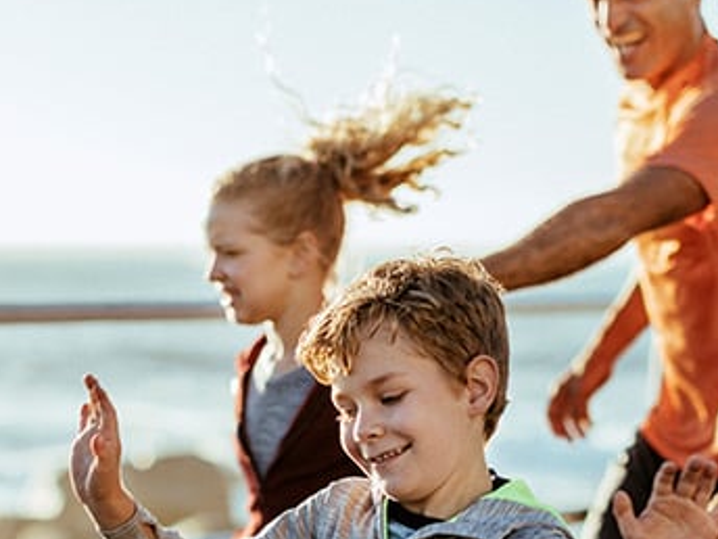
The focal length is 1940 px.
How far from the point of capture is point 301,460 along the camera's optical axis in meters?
2.75

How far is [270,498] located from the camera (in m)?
2.77

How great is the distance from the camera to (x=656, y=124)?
128 inches

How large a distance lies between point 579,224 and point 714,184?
25 centimetres

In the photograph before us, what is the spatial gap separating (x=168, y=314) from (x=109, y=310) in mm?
164

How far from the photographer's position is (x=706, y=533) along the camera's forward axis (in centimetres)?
173

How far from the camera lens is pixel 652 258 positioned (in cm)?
323

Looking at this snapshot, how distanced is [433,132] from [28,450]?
2608 cm

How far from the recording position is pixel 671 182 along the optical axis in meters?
2.98

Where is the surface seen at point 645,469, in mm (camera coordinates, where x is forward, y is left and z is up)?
(3214, -477, -331)

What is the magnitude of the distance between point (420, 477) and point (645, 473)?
1.23m

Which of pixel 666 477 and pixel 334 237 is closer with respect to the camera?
pixel 666 477

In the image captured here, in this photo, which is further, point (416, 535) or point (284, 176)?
point (284, 176)

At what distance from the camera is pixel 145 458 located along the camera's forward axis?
21.4 metres

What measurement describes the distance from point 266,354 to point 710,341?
0.74 m

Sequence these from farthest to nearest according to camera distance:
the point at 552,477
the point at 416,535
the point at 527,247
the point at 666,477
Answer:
1. the point at 552,477
2. the point at 527,247
3. the point at 416,535
4. the point at 666,477

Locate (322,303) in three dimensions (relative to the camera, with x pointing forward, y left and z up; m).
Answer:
(2.92, 0.05, -0.05)

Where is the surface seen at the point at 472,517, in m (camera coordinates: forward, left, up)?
(2.06, -0.12, -0.26)

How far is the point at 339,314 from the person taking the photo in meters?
2.09

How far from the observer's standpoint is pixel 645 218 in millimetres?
2966

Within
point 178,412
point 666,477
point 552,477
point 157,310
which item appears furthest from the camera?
point 178,412

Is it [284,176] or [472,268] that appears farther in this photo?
[284,176]

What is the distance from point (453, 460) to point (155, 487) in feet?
53.4
